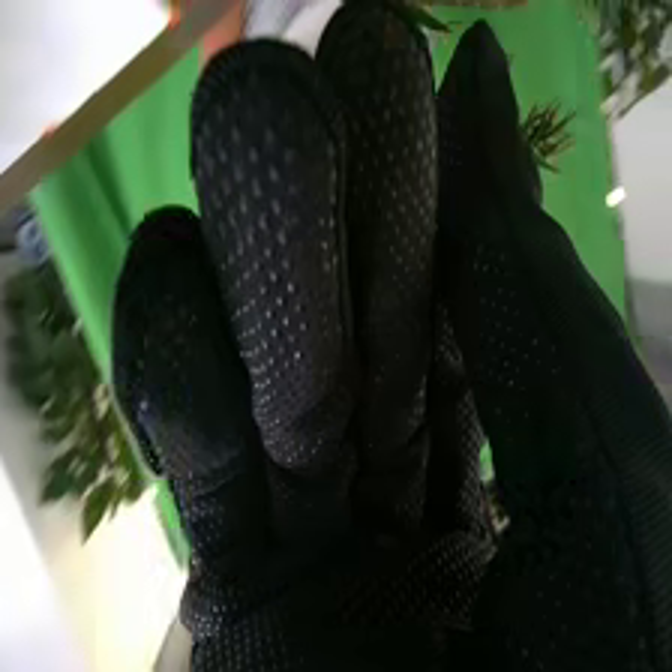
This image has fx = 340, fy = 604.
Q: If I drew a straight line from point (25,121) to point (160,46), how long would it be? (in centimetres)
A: around 12.3 cm
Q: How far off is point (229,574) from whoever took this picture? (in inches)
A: around 3.0 in
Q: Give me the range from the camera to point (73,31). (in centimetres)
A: around 26.3 cm
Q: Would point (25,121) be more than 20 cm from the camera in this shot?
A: yes
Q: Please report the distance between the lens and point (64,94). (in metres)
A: around 0.307 m
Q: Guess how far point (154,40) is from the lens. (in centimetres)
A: around 33.5 cm
